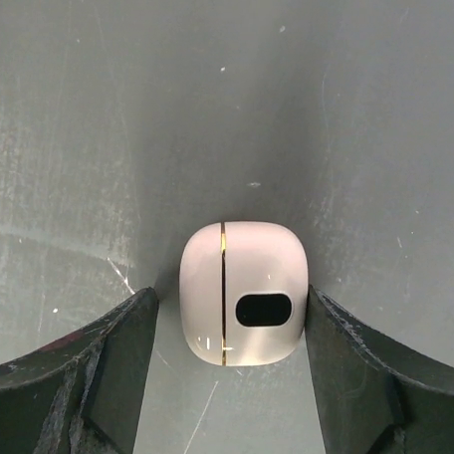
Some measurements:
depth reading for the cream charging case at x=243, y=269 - 13 cm
